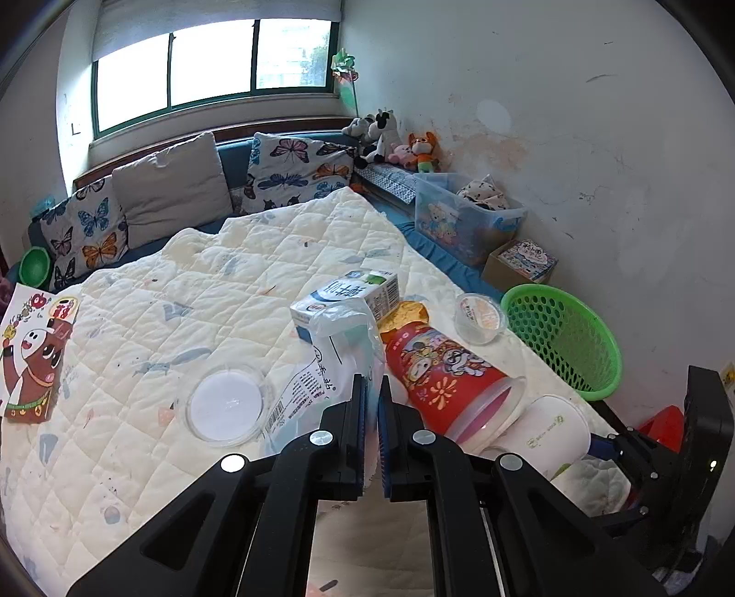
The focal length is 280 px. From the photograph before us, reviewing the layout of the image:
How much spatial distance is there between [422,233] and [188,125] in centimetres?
184.4

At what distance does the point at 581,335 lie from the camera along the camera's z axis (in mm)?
466

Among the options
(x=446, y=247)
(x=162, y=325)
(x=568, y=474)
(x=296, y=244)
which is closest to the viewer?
(x=568, y=474)

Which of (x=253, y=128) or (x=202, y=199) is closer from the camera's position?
(x=202, y=199)

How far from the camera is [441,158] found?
1273 millimetres

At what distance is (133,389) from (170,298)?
15.0 centimetres

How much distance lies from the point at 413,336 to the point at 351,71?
1843 millimetres

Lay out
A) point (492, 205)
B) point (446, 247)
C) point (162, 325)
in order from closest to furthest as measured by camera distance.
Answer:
point (162, 325)
point (492, 205)
point (446, 247)

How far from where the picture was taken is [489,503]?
60 millimetres

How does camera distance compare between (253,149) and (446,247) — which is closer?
(446,247)

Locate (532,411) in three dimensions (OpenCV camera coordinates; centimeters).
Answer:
(13.2, 7.9, 18.8)

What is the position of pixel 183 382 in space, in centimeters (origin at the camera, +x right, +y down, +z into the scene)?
(-18.9, 7.2, 24.3)

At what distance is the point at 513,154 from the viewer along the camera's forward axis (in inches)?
36.32

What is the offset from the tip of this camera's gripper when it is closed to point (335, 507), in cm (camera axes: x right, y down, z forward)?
(-2.3, 11.4, 4.7)

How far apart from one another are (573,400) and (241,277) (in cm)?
46.8

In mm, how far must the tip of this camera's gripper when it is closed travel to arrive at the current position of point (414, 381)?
98

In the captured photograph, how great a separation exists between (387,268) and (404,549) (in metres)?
0.352

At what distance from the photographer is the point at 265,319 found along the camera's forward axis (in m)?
0.320

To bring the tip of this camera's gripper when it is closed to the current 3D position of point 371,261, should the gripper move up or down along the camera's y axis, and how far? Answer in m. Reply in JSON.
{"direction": "up", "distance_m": 0.112}

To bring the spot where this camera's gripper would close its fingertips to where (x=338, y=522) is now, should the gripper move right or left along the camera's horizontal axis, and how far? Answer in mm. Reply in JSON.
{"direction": "left", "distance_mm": 21}

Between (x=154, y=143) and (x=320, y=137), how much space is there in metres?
1.271

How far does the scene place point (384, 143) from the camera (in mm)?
1385

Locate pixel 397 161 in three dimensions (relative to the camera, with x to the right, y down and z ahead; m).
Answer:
(0.168, -0.813, 1.370)

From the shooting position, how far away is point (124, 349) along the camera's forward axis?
0.258 m

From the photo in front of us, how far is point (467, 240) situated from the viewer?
3.227ft

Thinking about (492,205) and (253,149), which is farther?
(253,149)

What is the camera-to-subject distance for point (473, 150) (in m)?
1.087
